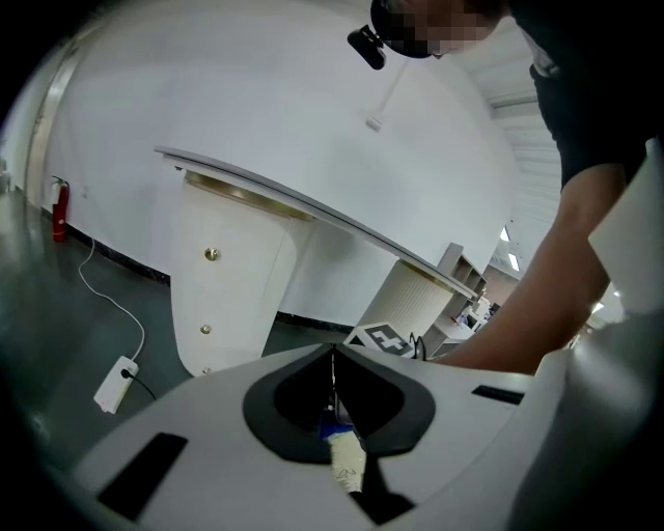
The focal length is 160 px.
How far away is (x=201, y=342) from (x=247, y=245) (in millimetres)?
345

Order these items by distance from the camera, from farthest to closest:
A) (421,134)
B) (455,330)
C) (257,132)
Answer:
(455,330) > (421,134) > (257,132)

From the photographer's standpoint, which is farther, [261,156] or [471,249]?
[471,249]

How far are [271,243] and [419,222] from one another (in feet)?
3.278

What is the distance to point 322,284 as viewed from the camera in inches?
38.14

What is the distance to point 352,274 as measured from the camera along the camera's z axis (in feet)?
3.279

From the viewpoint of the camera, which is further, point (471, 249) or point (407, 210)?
point (471, 249)

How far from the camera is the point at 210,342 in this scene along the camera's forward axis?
367mm

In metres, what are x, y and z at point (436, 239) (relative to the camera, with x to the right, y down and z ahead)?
(0.798, -0.222, 1.055)

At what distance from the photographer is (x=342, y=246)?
2.951 ft

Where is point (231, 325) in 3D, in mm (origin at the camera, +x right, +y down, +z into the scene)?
(-275, 158, 376)

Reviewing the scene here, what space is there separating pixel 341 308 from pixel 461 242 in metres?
1.202

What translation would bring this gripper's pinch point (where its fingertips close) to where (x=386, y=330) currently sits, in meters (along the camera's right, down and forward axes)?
(0.071, 0.037, 0.100)

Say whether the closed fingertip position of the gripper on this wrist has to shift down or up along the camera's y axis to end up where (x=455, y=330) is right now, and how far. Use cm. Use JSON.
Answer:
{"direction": "down", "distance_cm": 48.6}

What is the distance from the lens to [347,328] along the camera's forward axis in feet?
3.904

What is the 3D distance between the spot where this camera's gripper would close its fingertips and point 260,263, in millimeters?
293

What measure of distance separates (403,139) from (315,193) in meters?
0.616

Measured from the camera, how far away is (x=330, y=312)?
108.8cm

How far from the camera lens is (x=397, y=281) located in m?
0.595

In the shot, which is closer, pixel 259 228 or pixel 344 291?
pixel 259 228

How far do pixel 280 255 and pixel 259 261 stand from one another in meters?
0.054

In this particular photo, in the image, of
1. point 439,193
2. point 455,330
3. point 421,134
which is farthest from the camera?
point 455,330

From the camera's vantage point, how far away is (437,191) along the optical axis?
0.897 meters

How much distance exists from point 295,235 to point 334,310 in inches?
32.29

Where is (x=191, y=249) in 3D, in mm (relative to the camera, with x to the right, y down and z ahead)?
(-285, -38, 255)

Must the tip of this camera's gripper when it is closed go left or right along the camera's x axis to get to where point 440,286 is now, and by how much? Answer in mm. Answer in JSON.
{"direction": "right", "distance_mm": 408}

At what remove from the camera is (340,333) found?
1.139 metres
